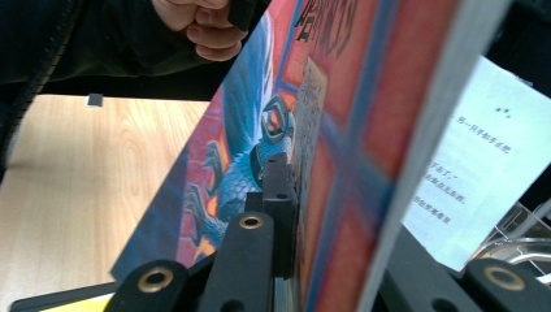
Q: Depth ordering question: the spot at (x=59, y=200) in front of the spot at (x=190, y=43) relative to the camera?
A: No.
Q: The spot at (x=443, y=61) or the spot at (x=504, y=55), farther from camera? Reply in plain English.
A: Out of the spot at (x=443, y=61) and the spot at (x=504, y=55), the one further from the camera is the spot at (x=504, y=55).
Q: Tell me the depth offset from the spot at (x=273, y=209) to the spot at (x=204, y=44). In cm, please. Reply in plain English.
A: Subtracting the depth of the spot at (x=273, y=209) from that of the spot at (x=204, y=44) gives 14.8 centimetres.
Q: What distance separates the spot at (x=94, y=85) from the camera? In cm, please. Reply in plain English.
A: The spot at (x=94, y=85) lies at roughly 53.2 centimetres from the camera.
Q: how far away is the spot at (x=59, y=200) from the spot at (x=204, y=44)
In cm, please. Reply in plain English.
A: The spot at (x=204, y=44) and the spot at (x=59, y=200) sit about 23.8 centimetres from each other.
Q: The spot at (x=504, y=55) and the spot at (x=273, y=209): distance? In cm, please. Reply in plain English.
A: Measured point to point, the spot at (x=504, y=55) and the spot at (x=273, y=209) are 196.0 centimetres apart.
